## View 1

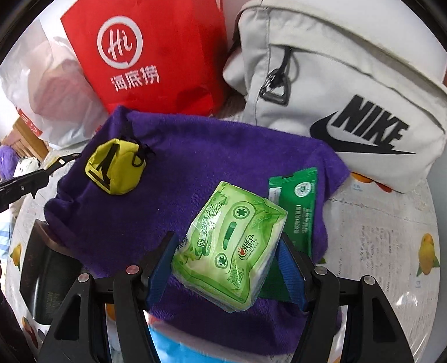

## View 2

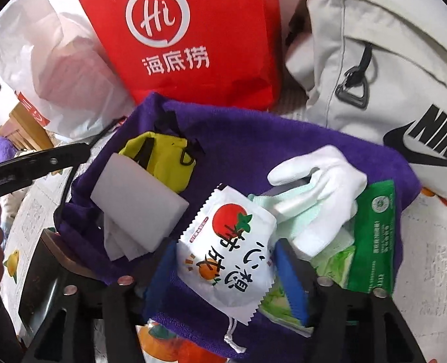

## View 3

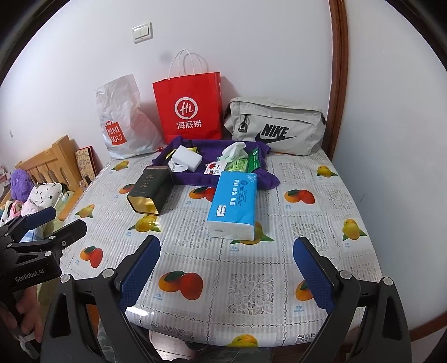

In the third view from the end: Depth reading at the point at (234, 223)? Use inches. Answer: Roughly 4.1 in.
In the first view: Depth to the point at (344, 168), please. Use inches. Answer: About 6.1 in from the camera.
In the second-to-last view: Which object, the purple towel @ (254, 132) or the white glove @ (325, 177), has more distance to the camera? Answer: Farther: the purple towel
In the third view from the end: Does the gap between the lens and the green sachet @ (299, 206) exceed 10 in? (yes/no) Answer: No.
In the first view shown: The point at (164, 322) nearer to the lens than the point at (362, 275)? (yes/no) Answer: Yes.
